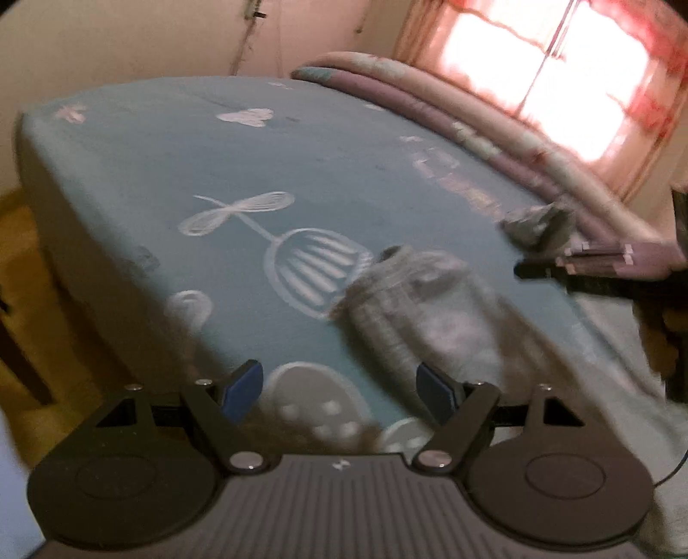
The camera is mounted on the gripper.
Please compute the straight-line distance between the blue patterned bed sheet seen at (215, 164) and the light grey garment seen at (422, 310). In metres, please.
0.269
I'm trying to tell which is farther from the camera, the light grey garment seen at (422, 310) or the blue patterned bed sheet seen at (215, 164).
blue patterned bed sheet
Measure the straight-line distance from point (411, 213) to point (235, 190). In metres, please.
0.216
